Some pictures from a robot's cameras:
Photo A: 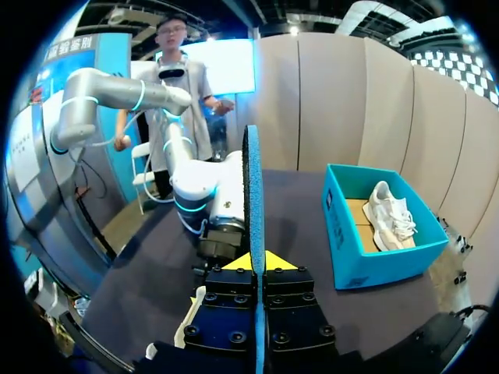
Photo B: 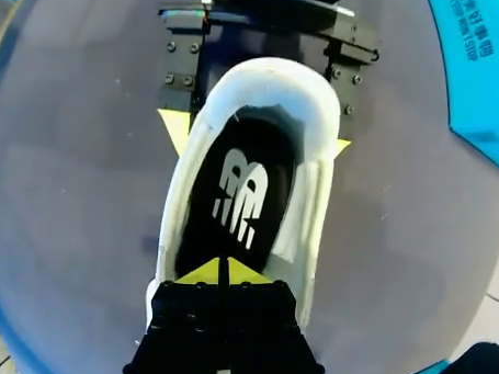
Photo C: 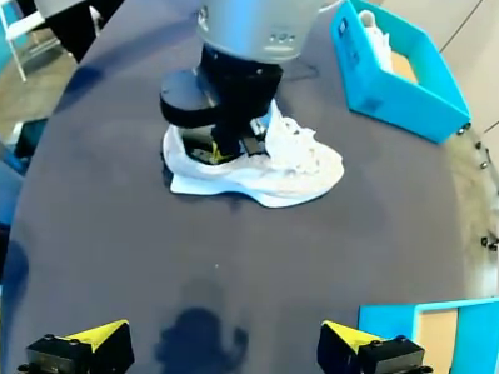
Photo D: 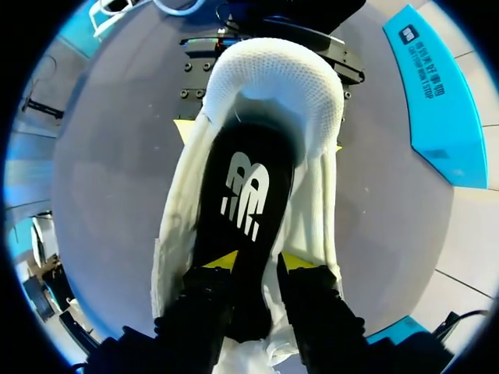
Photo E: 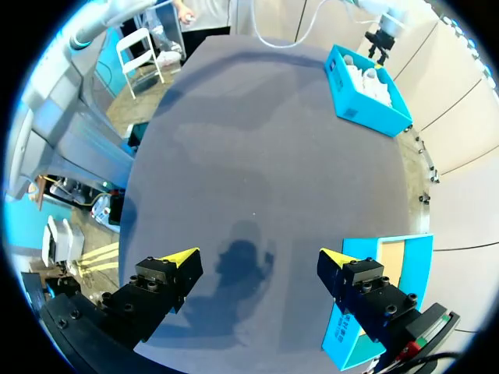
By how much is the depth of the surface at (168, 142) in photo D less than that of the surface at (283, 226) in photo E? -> 0.25 m
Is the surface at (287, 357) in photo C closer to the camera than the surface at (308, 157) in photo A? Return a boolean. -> true
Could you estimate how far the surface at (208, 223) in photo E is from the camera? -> 0.38 m
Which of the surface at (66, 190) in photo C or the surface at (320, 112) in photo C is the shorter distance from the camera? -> the surface at (66, 190) in photo C
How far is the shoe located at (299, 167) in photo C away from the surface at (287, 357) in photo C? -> 0.29 m
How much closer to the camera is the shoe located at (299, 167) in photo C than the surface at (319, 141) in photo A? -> 1.24 m
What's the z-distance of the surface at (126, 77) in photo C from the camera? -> 0.50 m
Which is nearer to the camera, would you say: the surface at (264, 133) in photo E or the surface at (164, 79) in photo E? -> the surface at (264, 133) in photo E
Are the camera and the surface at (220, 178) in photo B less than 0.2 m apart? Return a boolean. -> true
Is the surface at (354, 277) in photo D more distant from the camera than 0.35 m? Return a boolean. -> false
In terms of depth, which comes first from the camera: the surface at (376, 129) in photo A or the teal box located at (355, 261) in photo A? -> the teal box located at (355, 261) in photo A
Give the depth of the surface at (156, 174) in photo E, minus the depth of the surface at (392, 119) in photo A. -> -0.80 m
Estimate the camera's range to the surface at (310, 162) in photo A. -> 1.79 m
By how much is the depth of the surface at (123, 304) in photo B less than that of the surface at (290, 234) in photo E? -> 0.21 m
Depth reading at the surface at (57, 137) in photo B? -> 0.16 m
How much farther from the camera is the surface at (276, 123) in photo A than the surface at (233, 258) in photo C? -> 1.30 m
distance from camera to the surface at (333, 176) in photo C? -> 0.41 m
